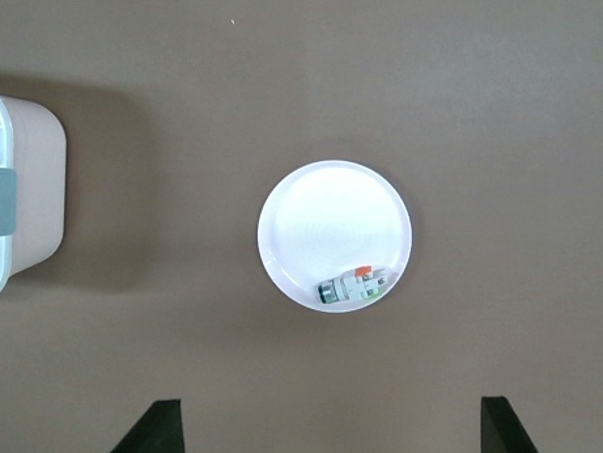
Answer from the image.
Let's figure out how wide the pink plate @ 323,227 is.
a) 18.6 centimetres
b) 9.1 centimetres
a)

